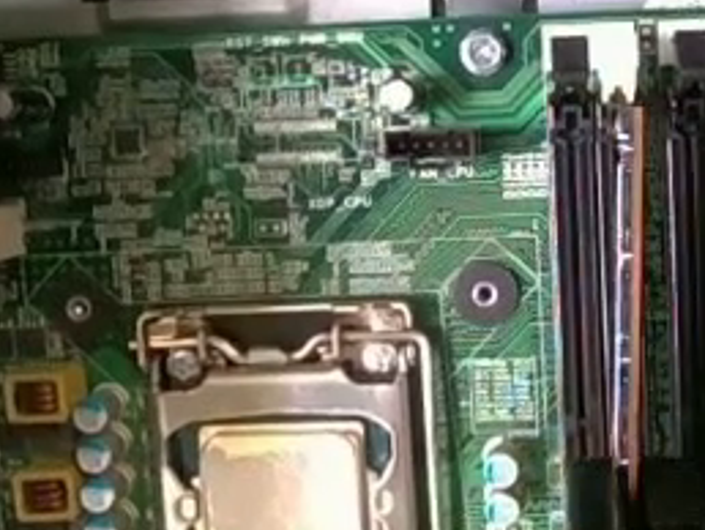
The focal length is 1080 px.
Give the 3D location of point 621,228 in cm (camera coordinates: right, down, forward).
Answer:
(4.3, -0.6, 17.1)

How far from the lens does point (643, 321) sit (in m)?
0.176

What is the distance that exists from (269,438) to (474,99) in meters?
0.072

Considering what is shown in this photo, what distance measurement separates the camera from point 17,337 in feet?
0.701

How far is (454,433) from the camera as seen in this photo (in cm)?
20.0

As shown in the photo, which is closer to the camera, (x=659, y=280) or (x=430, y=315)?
(x=659, y=280)

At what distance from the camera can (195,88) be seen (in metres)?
0.202

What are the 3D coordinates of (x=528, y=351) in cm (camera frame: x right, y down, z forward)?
(3.2, 1.6, 19.6)

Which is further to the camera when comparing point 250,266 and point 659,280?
point 250,266

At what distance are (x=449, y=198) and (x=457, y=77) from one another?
0.071ft

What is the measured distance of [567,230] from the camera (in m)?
0.184

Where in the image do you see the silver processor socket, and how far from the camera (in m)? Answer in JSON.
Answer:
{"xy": [280, 482], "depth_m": 0.204}

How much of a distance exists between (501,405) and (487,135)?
0.049 meters

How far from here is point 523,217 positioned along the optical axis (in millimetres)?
193

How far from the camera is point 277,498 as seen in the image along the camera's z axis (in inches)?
8.04

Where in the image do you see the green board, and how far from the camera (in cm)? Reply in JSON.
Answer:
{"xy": [222, 168], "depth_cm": 20.2}

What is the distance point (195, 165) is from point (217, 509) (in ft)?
0.206

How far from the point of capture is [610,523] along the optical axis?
0.142 m
